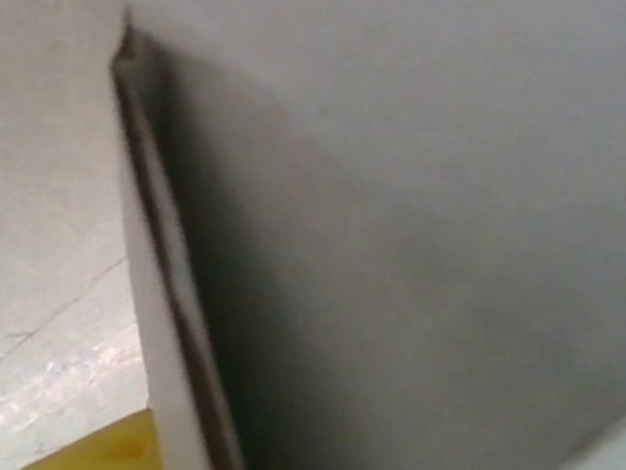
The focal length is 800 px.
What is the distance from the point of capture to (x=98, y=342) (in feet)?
0.829

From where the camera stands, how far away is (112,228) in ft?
0.808

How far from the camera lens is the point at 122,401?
0.263 m

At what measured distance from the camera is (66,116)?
22.7 cm

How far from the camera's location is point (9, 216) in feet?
0.733
